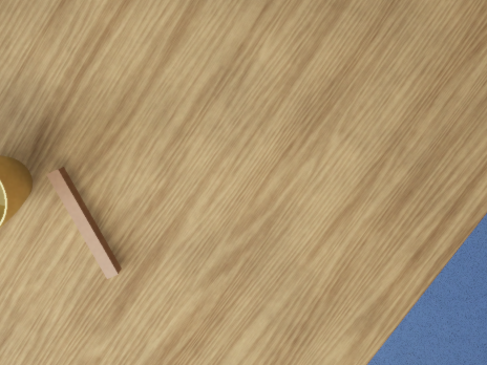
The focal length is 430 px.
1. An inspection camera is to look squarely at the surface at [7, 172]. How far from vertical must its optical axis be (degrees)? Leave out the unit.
82
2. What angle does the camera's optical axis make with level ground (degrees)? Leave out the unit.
78
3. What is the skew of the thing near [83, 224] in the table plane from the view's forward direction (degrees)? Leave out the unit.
21
